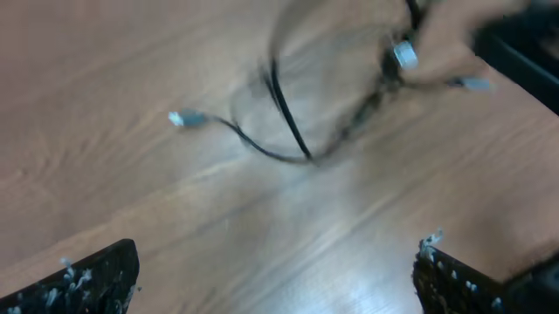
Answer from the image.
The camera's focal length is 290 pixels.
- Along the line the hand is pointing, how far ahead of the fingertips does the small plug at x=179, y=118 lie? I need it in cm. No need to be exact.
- Approximately 34 cm.
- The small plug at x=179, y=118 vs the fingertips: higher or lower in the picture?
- The small plug at x=179, y=118 is higher in the picture.
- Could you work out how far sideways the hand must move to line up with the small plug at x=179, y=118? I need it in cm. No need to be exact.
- From here, 15 cm left.
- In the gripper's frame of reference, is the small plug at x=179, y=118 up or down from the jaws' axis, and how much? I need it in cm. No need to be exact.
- It's 6 cm down.
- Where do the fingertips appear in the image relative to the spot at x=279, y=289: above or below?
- The fingertips appear above the spot at x=279, y=289 in the image.
